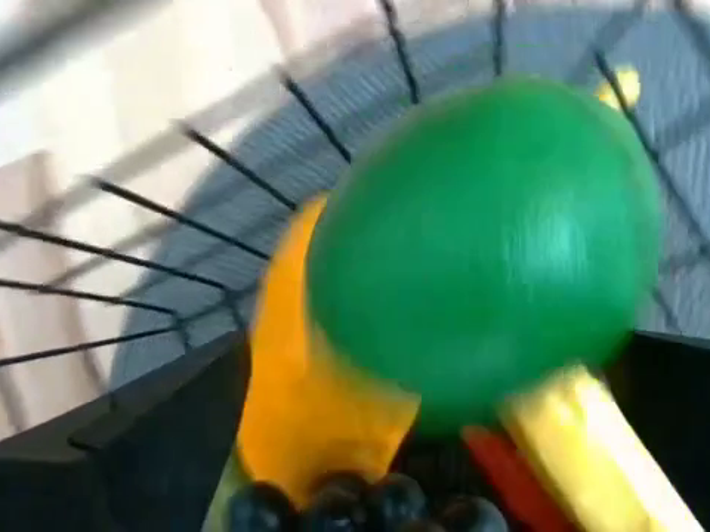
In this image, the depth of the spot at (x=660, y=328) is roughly 16.5 cm.
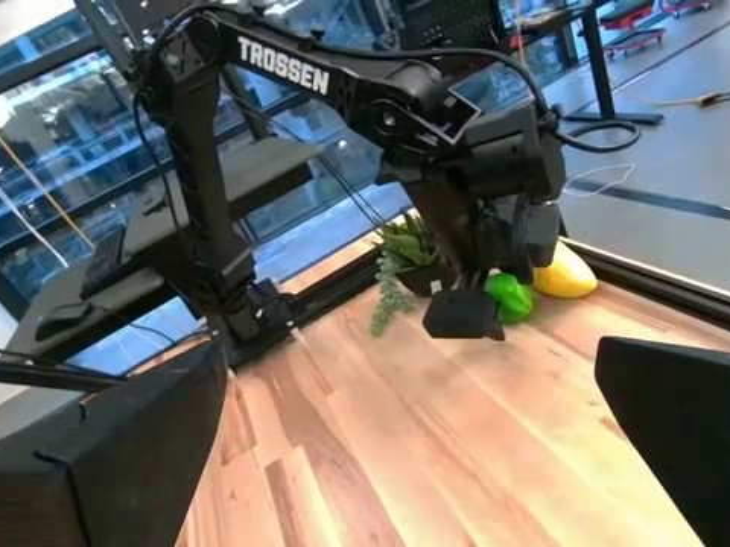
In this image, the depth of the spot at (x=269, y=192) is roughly 103.6 cm.
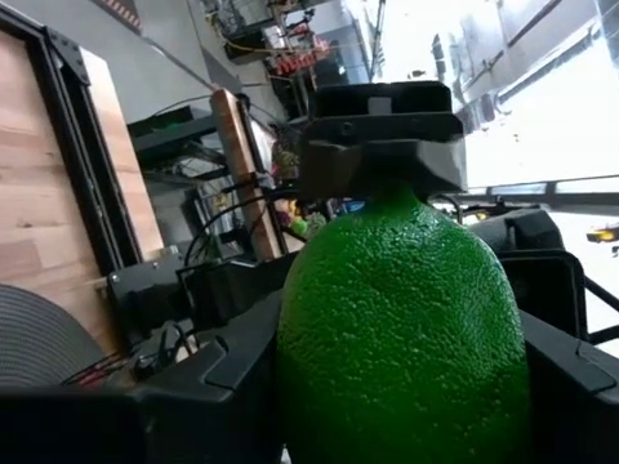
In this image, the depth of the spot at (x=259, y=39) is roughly 550.4 cm.
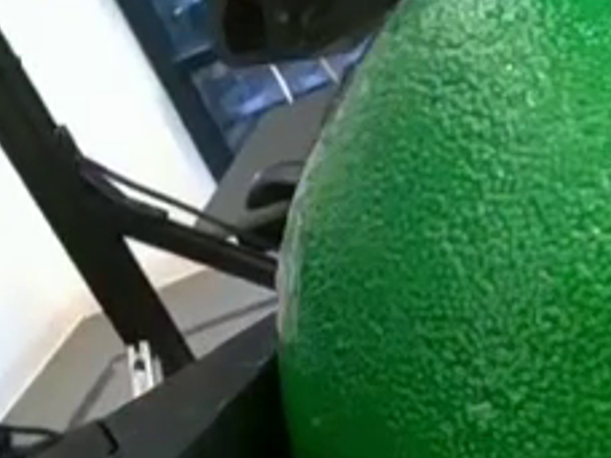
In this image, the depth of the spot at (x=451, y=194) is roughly 7.3 cm.
